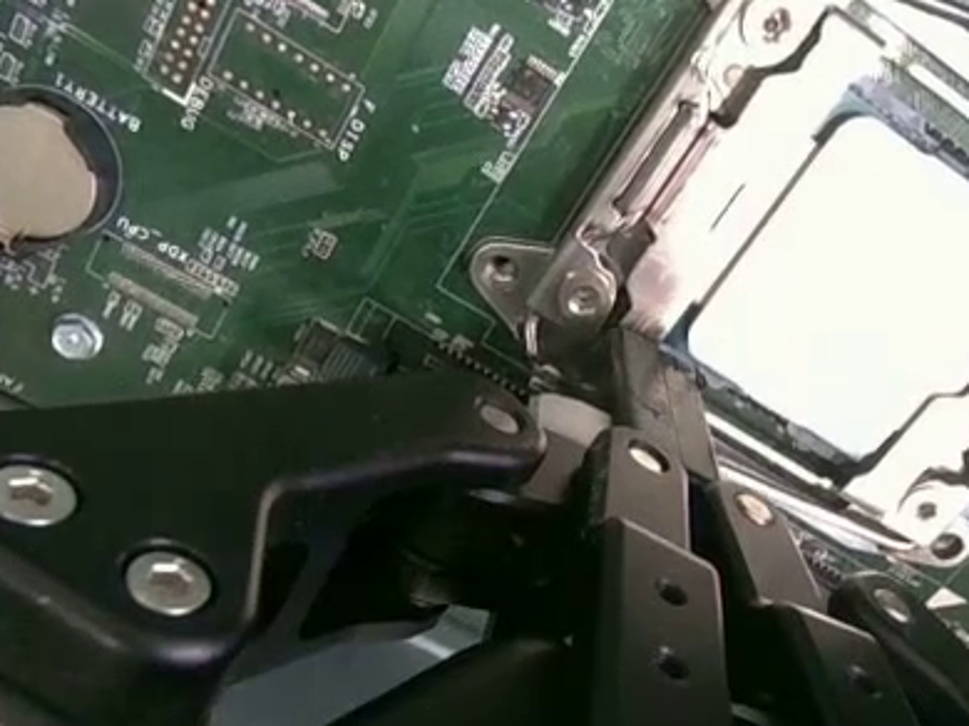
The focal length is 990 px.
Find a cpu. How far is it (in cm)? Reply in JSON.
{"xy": [880, 289], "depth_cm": 14.9}
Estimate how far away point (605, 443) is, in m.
0.123
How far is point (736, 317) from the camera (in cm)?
15.1
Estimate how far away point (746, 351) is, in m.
0.154
